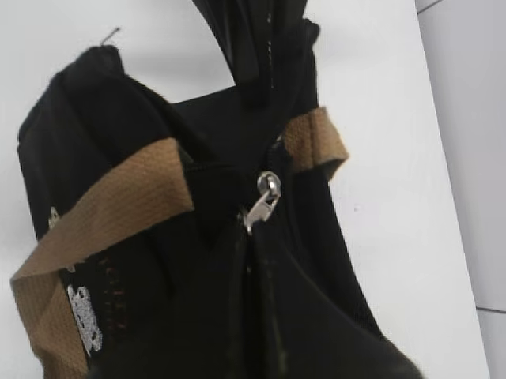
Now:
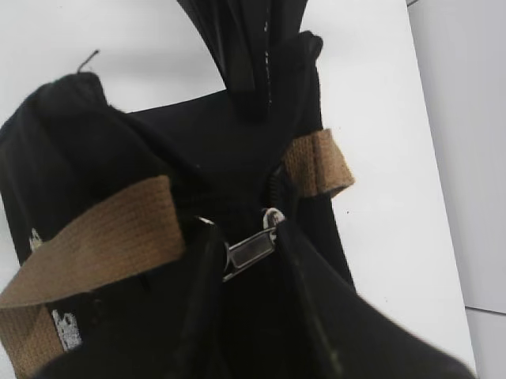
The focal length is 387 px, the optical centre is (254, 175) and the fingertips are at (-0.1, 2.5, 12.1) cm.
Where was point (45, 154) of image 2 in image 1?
[67, 124]
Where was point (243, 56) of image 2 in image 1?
[247, 45]
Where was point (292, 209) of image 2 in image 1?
[288, 180]
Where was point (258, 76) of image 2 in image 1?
[261, 63]
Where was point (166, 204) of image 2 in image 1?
[174, 162]
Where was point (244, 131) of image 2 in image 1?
[249, 117]
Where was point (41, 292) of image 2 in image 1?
[60, 259]
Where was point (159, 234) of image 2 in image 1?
[169, 189]
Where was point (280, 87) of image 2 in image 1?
[281, 72]
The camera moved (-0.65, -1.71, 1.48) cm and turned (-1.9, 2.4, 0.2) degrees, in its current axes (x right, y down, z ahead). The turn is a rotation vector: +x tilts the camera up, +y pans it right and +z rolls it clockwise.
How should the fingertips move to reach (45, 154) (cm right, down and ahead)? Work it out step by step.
Same point in image 1: (67, 124)
Lens distortion: small
Corrected for the turn = (67, 124) rotated by (1.9, -2.4, -0.2) degrees = (45, 110)
Parallax in y = 110 − 154 = -44 px
Pixels from centre = 110 − 175 = -65 px
Depth = (focal length × move down − pixels from centre × move ahead) / parallax = (387 × (-1.71) − (-65) × 1.48) / (-44) = (-661.77 − (-96.2)) / (-44) = -565.57 / (-44) = 12.9 cm
Right of the camera = (x − centre x) × depth / focal length = (45 − 254) × 12.9 / 387 = -7.0 cm
Down from the camera = (y − centre y) × depth / focal length = (154 − 175) × 12.9 / 387 = -0.7 cm
From the fingertips = (right, down, depth) − fingertips = (-7.0, -0.7, 12.9) − (-0.1, 2.5, 12.1) = (-6.9, -3.2, 0.8) cm
Is that point where the fingertips would close? no
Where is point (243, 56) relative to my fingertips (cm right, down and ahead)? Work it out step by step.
Same point in image 1: (247, 45)
Lens distortion: small
Corrected for the turn = (247, 45) rotated by (1.9, -2.4, -0.2) degrees = (230, 30)
Parallax in y = 30 − 56 = -26 px
Pixels from centre = 30 − 175 = -145 px
Depth = (focal length × move down − pixels from centre × move ahead) / parallax = (387 × (-1.71) − (-145) × 1.48) / (-26) = (-661.77 − (-214.6)) / (-26) = -447.17 / (-26) = 17.2 cm
Right of the camera = (x − centre x) × depth / focal length = (243 − 254) × 17.2 / 387 = -0.5 cm
Down from the camera = (y − centre y) × depth / focal length = (56 − 175) × 17.2 / 387 = -5.3 cm
From the fingertips = (right, down, depth) − fingertips = (-0.5, -5.3, 17.2) − (-0.1, 2.5, 12.1) = (-0.4, -7.8, 5.1) cm
Is that point where the fingertips would close? no
